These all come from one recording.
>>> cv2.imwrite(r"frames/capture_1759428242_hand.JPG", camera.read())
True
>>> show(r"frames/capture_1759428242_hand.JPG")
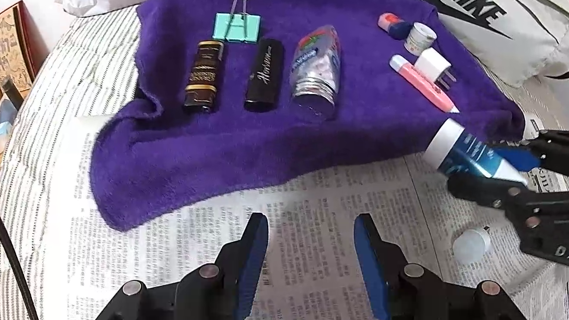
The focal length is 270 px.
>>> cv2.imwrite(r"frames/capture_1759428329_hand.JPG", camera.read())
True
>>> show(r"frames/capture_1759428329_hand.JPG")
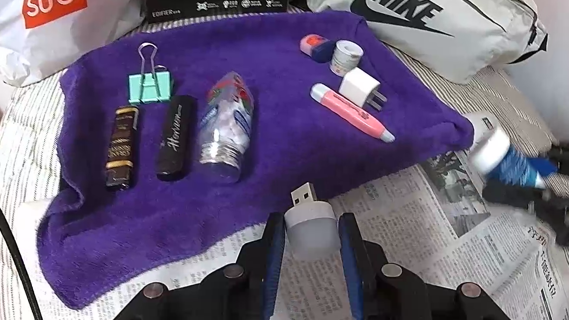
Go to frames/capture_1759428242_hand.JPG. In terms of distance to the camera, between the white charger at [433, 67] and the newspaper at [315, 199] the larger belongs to the white charger.
